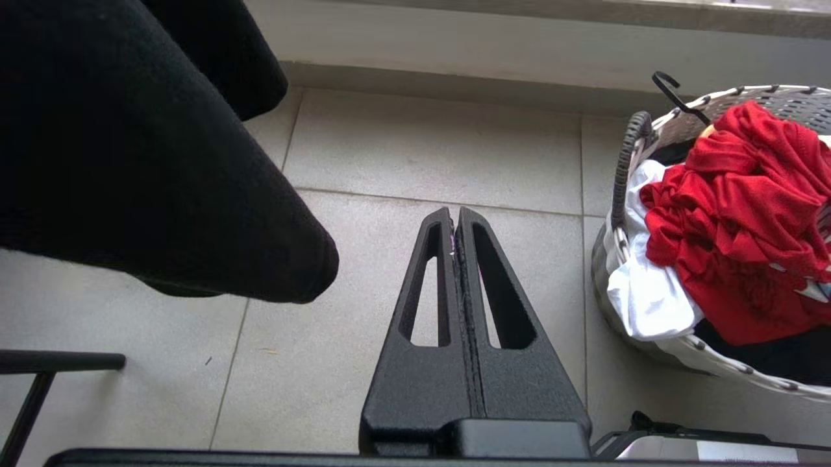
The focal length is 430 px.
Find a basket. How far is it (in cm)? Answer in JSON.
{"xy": [797, 104], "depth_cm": 54.0}
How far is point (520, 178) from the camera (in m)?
0.884
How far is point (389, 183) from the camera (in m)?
0.885
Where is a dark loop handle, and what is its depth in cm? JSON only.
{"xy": [639, 128], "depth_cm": 44.8}
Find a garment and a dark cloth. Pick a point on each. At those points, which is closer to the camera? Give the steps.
Garment: pixel (734, 203), depth ≈ 38.9 cm
Dark cloth: pixel (792, 357), depth ≈ 46.6 cm
Depths: 38.9 < 46.6
Closer: garment
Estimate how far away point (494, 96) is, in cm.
92.3
